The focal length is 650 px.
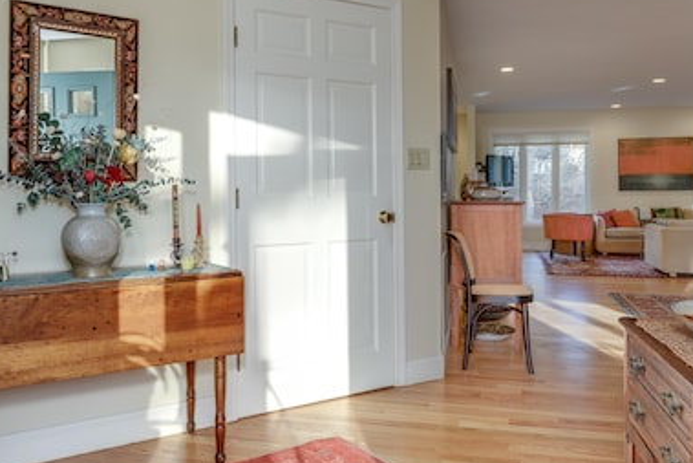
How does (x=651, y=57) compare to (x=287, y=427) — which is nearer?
(x=287, y=427)

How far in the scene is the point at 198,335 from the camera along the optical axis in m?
2.54

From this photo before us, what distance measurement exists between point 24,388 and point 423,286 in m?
2.09

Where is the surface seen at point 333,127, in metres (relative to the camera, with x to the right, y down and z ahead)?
(-0.07, -0.55, 3.34)

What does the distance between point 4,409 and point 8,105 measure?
118 centimetres

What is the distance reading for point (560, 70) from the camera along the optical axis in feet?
23.3

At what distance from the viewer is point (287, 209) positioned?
3219 mm

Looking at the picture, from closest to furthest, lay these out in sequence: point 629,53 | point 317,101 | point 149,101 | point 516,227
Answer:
point 149,101, point 317,101, point 516,227, point 629,53

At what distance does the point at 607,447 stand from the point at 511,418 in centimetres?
48

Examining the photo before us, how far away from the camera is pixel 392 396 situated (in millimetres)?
3455

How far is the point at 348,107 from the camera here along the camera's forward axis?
339 cm

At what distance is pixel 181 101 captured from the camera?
113 inches

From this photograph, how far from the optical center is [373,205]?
3.51 meters

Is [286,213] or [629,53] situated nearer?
[286,213]

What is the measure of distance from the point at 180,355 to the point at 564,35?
442 cm

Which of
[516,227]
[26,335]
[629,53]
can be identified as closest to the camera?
[26,335]

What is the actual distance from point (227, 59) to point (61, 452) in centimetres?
183

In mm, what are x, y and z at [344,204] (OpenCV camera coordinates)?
(-11, -149, 3406)

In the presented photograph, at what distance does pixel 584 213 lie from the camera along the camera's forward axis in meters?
11.3

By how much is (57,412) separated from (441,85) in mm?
2877

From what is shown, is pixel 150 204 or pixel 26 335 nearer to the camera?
pixel 26 335

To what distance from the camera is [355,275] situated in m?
3.47

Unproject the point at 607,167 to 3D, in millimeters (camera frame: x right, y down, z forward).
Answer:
(4509, -1121, 11199)
